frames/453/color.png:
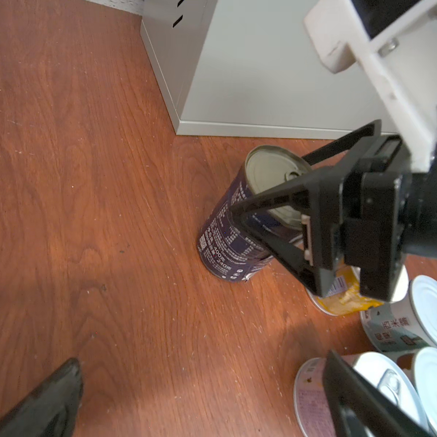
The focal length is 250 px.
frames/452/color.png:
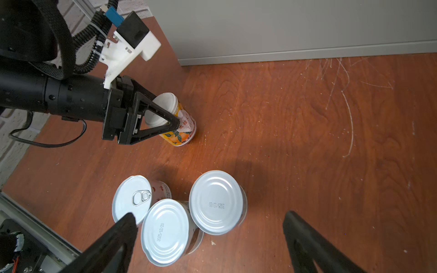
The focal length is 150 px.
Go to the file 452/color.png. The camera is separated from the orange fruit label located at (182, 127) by 268 mm.
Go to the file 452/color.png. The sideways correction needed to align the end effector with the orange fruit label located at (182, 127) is 44 mm left.
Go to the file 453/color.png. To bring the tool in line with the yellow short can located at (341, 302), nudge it right.
